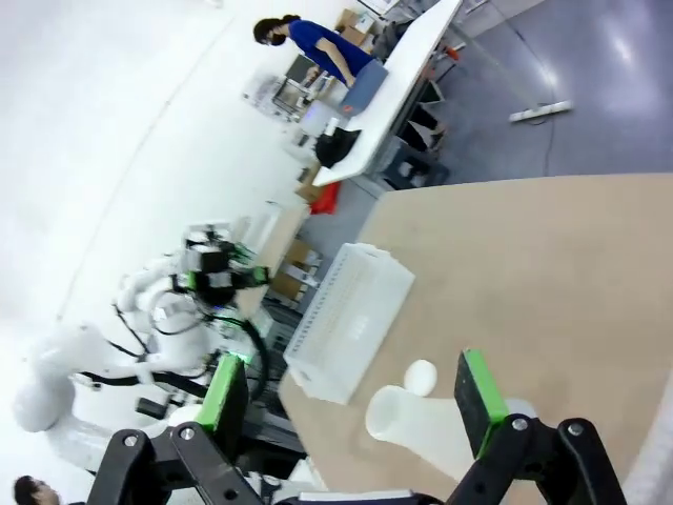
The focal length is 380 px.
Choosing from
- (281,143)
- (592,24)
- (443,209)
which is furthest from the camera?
(281,143)

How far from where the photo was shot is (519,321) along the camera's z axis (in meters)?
0.426

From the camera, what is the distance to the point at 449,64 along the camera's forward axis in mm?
3556

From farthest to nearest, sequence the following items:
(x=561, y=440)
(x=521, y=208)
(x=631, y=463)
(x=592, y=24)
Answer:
(x=592, y=24)
(x=521, y=208)
(x=631, y=463)
(x=561, y=440)

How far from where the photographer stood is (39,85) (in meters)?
3.095

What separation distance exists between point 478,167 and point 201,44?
3497 mm

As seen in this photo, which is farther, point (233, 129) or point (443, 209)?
point (233, 129)

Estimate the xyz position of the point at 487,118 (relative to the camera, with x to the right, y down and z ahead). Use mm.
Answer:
(1070, -1000, 2480)

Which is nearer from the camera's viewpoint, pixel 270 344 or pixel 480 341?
pixel 480 341

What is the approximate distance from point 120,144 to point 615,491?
4551mm

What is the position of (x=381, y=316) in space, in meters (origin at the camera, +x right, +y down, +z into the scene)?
(0.073, 0.103, 0.655)

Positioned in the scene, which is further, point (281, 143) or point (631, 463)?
point (281, 143)

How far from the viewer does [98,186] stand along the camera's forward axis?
3590 mm

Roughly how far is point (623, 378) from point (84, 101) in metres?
4.806

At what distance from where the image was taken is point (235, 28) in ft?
12.730

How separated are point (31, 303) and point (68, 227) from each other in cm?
103.7

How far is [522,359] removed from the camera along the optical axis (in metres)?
0.394

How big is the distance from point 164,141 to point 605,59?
4141mm

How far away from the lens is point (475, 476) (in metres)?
0.075

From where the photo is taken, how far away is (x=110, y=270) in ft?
12.284

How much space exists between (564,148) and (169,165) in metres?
3.803

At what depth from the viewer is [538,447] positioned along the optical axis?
0.085 meters

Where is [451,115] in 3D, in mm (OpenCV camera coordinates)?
(964, -1213, 3009)
